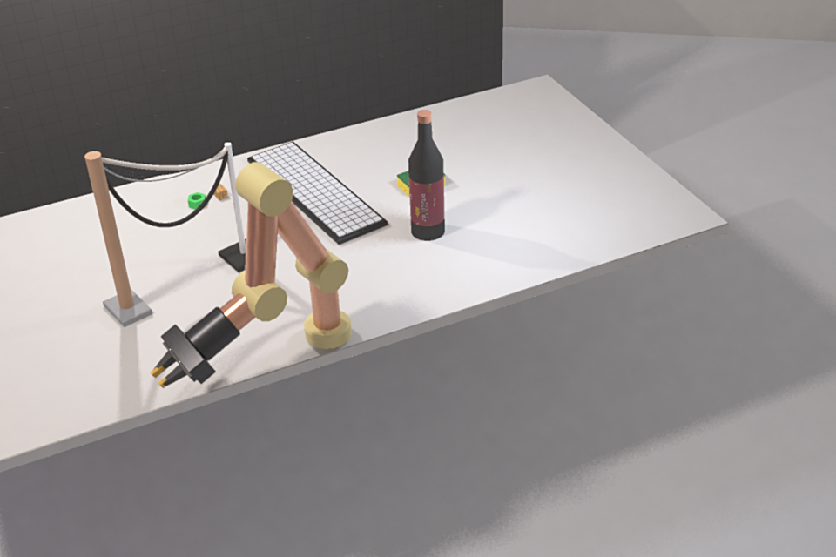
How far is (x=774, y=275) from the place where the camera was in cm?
354.8

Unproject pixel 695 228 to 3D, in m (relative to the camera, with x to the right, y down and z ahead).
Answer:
(0.615, -0.111, 2.661)

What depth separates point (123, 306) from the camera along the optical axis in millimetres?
2466

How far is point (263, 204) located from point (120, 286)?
51.0 centimetres

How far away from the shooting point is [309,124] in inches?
131.35

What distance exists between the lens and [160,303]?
250.6cm

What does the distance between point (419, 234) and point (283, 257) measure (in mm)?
302

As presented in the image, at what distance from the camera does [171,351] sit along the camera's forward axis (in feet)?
7.109

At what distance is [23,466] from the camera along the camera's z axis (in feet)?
9.915

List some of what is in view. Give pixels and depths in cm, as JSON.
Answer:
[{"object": "keyboard", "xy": [321, 194], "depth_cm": 278.5}]

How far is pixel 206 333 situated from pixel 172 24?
1154 millimetres

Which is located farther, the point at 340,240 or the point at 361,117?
the point at 361,117

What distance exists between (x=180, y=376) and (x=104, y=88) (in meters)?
1.139

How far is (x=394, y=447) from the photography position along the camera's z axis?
3.033 meters

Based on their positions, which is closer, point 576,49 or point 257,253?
point 257,253

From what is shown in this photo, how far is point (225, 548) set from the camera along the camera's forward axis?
2791mm

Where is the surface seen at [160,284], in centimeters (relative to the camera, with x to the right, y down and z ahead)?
(-54.8, 1.2, 255.9)

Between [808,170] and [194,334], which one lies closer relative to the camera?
[194,334]
